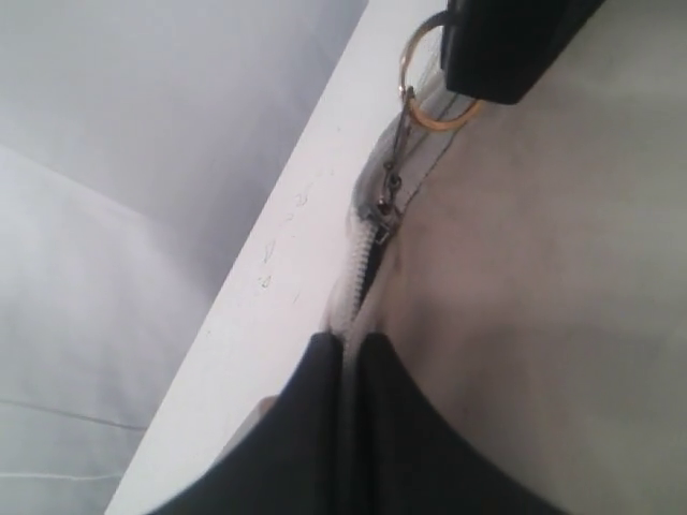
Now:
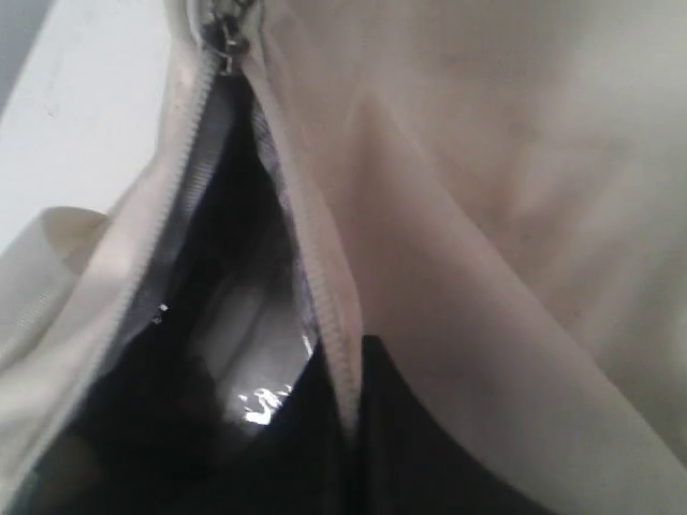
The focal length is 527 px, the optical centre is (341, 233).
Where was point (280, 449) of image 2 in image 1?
on the gripper
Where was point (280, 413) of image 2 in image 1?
on the gripper
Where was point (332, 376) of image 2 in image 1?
on the gripper
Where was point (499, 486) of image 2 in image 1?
on the gripper
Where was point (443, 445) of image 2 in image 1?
on the gripper
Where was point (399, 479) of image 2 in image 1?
on the gripper
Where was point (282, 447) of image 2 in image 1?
on the gripper
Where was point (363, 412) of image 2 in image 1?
on the gripper
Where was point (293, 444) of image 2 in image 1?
on the gripper
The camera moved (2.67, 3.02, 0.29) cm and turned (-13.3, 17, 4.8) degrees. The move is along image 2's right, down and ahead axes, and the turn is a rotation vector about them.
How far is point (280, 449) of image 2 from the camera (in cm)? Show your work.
In image 1: it moves with the camera, so can't triangulate
Depth ~ 7.4 cm
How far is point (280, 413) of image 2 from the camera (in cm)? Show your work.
In image 1: it moves with the camera, so can't triangulate
Depth ~ 8.4 cm
